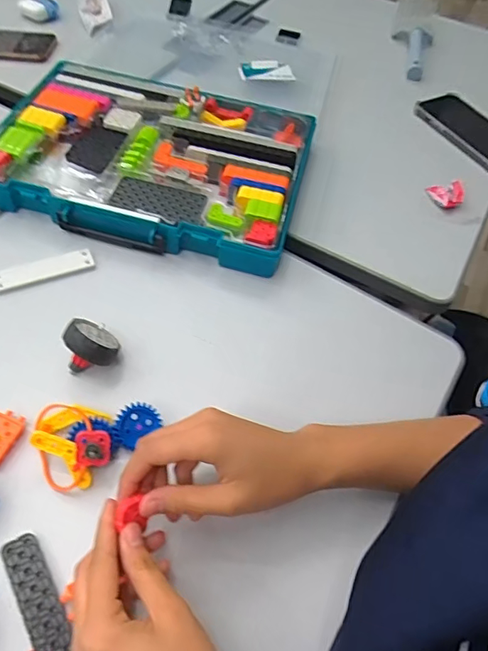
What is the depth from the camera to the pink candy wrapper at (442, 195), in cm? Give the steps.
Edge pixels: (427, 194), (463, 186)
True size across the line of sight ≈ 4.6 cm
Size in pixels = √((463 - 427)² + (194 - 186)²) = 37 px
Focal length ≈ 490 px
Distance from the camera = focal length × true size / size in pixels = 490 × 4.6 / 37 = 60.9 cm
